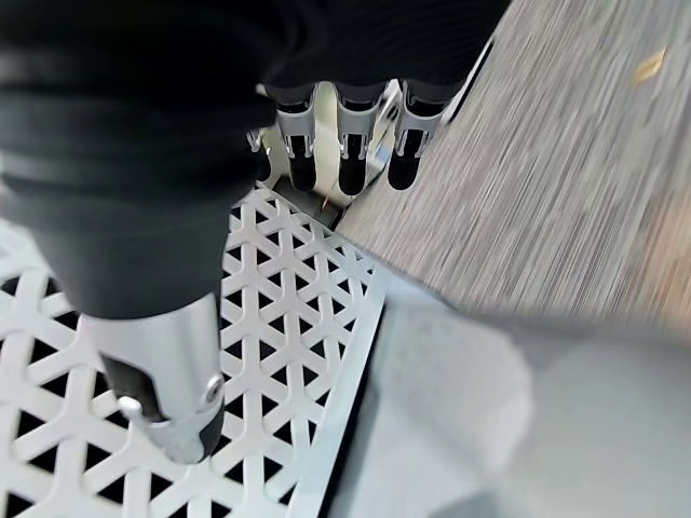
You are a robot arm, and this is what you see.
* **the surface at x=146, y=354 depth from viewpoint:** 6 centimetres
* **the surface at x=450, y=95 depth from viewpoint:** 10 centimetres
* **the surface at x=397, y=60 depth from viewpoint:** 7 centimetres
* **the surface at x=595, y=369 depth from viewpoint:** 10 centimetres
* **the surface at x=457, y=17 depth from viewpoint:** 6 centimetres
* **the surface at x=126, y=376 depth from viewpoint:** 7 centimetres
